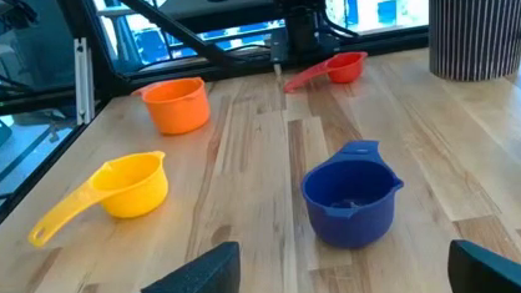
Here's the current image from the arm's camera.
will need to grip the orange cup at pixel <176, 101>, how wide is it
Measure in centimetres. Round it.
roughly 8 cm

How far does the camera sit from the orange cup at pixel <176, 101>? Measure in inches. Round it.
roughly 21 in

